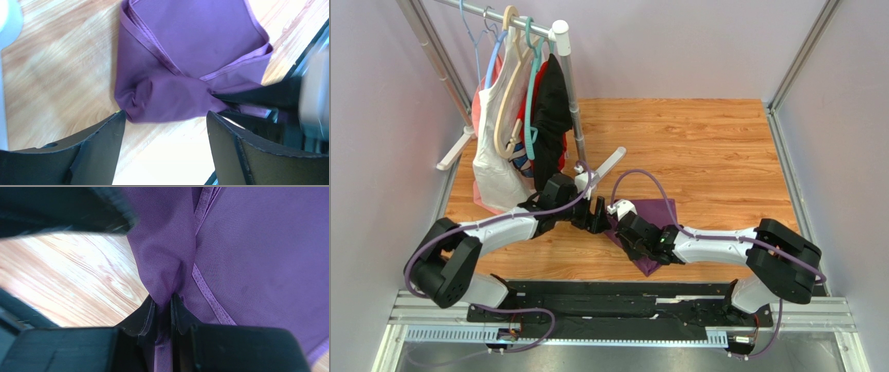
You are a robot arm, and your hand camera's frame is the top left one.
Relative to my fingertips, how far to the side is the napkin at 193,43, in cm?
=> 3.4 cm to the right, more or less.
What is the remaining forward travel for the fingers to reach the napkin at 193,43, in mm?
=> Looks like 110 mm.
